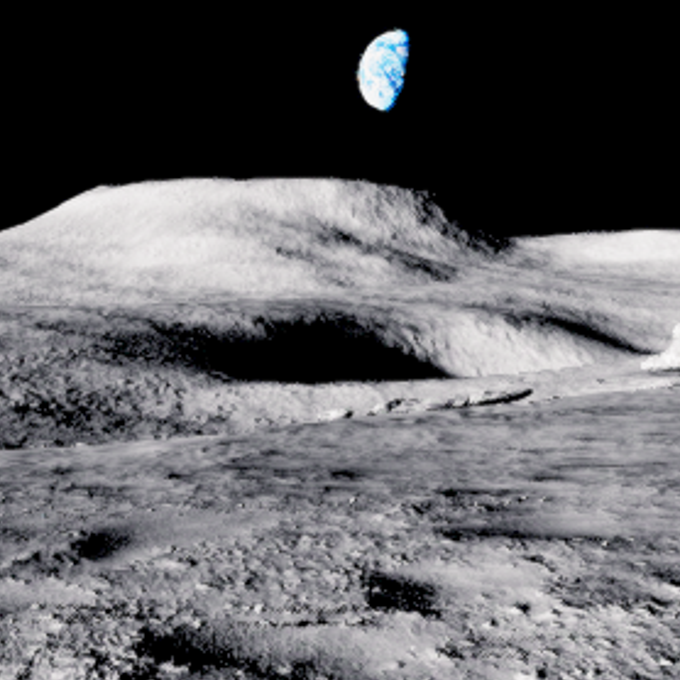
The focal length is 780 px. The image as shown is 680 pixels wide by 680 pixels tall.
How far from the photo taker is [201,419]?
2255 inches

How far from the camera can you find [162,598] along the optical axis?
11.9ft

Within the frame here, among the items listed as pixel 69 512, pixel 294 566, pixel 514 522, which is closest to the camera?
pixel 294 566

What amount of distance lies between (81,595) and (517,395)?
2000 cm

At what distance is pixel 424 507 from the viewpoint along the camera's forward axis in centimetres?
580

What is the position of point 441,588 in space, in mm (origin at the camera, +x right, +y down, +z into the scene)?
(472, 1162, 3448)

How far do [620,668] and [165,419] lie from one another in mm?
56533

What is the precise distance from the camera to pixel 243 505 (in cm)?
611

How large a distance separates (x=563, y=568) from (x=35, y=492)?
6.20 m

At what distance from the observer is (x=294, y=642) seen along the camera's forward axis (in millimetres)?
2904

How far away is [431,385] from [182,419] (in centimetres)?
1933

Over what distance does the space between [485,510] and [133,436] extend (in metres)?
47.8

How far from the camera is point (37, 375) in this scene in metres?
73.3

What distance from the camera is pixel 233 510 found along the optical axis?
6134 mm

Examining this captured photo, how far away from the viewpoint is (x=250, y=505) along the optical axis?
639 cm

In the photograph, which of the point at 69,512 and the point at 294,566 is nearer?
the point at 294,566

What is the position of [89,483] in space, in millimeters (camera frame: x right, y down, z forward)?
(-2778, 1666, 8736)

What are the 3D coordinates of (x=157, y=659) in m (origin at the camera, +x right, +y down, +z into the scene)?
(-0.69, 1.21, 2.81)

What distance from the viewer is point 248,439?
14.5m

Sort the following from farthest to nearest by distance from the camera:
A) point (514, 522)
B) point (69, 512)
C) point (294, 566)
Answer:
point (69, 512) > point (514, 522) > point (294, 566)

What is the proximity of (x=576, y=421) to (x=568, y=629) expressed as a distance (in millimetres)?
11688

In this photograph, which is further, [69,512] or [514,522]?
[69,512]
